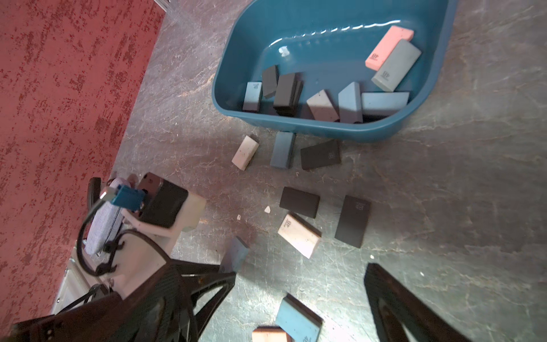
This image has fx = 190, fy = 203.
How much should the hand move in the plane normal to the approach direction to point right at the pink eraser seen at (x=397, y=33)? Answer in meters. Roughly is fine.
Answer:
right 0.14 m, up 0.12 m
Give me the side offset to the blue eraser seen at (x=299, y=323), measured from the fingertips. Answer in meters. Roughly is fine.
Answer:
right 0.03 m
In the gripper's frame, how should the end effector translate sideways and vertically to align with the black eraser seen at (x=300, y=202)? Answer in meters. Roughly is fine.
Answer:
right 0.03 m, down 0.05 m
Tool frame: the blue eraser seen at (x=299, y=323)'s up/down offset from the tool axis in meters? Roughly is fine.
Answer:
down 0.13 m
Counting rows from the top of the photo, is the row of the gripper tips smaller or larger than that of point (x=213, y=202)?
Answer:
larger
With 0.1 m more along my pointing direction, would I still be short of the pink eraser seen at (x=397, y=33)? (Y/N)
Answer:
Y
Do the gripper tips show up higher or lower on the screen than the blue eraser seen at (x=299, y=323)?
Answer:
higher
